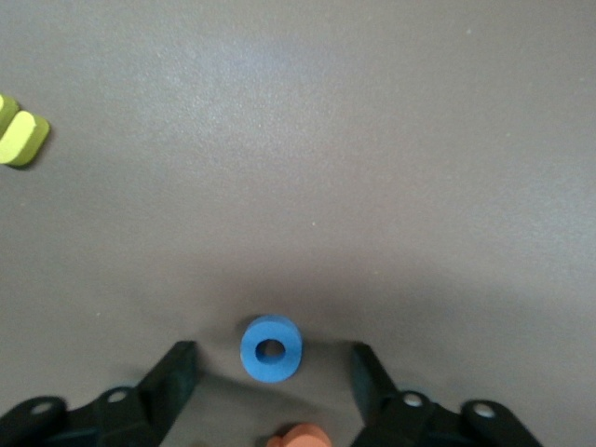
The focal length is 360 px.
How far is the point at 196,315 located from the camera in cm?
14.9

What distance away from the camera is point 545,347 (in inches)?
5.81

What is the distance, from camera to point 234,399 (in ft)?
0.49

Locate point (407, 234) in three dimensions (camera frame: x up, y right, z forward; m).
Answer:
(-0.004, 0.043, 0.146)

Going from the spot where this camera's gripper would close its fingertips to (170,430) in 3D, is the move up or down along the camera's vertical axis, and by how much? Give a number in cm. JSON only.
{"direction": "down", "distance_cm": 2.7}

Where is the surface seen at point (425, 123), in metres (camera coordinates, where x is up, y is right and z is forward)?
(0.041, 0.050, 0.144)

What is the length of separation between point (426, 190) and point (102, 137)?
0.435ft

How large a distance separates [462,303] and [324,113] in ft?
0.31

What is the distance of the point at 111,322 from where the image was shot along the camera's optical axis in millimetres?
149

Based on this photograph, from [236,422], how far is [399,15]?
7.06 inches

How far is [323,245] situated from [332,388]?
0.198 ft

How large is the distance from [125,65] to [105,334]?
111 mm

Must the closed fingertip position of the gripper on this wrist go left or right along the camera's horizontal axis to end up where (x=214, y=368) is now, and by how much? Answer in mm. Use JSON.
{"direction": "left", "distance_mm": 25}

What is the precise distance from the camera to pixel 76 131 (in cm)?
14.5

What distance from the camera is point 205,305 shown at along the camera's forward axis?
0.15 meters

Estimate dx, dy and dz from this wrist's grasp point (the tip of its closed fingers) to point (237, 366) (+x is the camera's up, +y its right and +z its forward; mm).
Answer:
(1, -16, -14)

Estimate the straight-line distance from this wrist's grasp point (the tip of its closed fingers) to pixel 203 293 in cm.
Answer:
4.6

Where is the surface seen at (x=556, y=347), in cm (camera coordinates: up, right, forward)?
(-5.1, 10.6, 14.7)

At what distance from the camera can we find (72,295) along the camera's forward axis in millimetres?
148

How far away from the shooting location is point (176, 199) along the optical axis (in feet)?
0.48

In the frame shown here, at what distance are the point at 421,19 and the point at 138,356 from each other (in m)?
0.18

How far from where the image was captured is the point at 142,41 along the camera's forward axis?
14.3 cm
